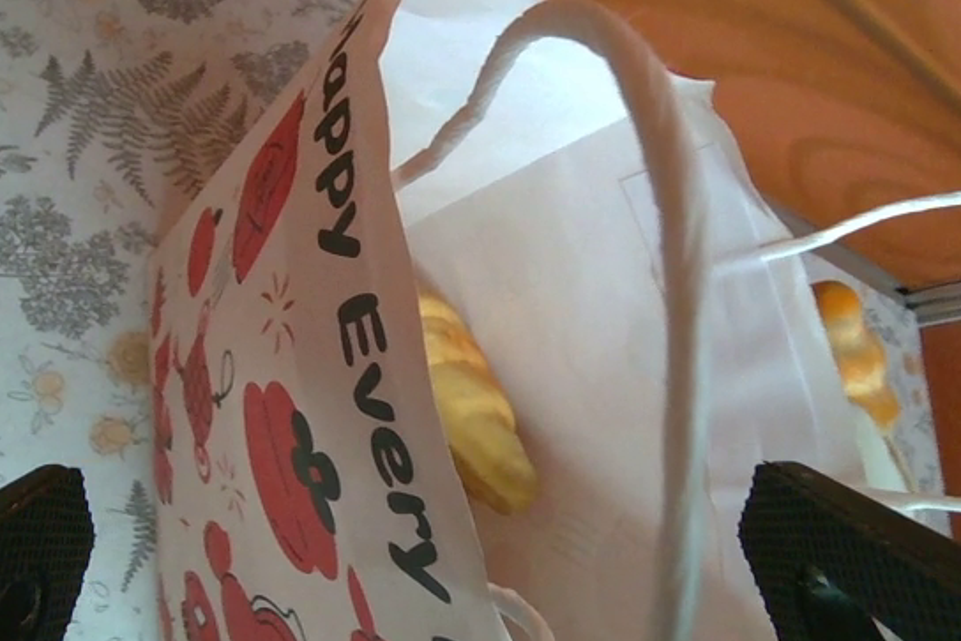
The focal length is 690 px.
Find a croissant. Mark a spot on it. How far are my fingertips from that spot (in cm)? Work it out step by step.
Where the fingertips would meet: at (415, 497), depth ~ 9.6 cm
Croissant: at (474, 412), depth ~ 28.2 cm
Forward = object depth - fingertip depth = 28.2 - 9.6 = 18.6 cm
Right of the fingertips ~ 2.7 cm
Down from the fingertips ~ 2.9 cm
Distance = sqrt(forward**2 + right**2 + down**2) = sqrt(18.6**2 + 2.7**2 + 2.9**2) = 19.0 cm
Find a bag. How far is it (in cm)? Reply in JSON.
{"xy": [288, 421], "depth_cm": 17.5}
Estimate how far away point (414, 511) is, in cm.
13.3
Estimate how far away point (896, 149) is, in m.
0.667
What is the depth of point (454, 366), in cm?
29.3
